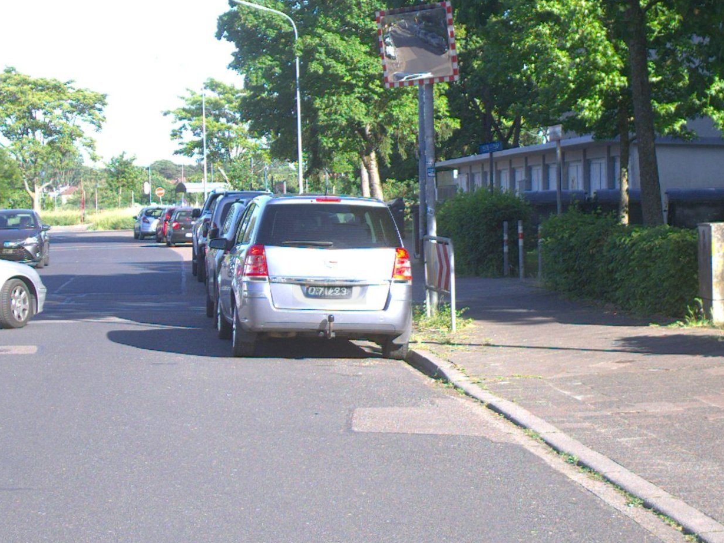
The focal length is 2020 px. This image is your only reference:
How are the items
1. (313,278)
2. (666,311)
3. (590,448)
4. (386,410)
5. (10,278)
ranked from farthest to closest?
(10,278) → (666,311) → (313,278) → (386,410) → (590,448)

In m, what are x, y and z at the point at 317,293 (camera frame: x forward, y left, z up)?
(19.12, 0.42, -0.21)

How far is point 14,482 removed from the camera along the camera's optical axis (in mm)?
10018

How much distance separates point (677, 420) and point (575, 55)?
24.3 meters

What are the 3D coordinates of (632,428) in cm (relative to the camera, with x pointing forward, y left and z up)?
(1250, -167, -96)

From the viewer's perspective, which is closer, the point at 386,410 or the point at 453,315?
the point at 386,410

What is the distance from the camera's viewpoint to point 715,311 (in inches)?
810

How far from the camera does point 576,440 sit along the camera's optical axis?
12.1 m

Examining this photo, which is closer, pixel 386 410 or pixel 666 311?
pixel 386 410

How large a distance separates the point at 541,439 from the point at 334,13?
210 ft

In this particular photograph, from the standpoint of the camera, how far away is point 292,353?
59.2 feet

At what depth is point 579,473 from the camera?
10.5 m

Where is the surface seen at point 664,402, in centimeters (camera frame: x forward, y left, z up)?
(1363, -203, -87)

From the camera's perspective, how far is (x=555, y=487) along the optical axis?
9.93 metres

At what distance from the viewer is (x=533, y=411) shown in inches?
536

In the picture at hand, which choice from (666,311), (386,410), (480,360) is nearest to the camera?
(386,410)

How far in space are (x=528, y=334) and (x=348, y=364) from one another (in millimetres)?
2646

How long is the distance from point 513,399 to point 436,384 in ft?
3.28

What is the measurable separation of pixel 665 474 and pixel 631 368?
5.66 metres

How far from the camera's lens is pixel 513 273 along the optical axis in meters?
30.5

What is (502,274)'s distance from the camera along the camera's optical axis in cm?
3033

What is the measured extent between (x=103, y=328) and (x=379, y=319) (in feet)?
10.5

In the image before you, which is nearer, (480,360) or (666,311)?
(480,360)
